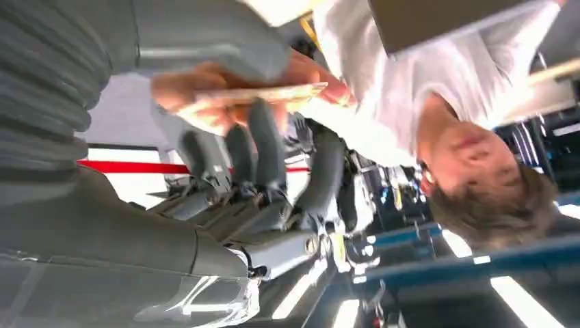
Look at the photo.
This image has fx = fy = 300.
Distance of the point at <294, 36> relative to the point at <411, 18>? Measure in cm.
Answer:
213.6 cm
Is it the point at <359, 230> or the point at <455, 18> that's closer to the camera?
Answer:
The point at <455, 18>
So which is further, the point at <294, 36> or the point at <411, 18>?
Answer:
The point at <294, 36>
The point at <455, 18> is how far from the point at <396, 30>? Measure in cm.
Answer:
3.6 cm
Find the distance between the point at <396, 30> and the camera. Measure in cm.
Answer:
20.5 cm
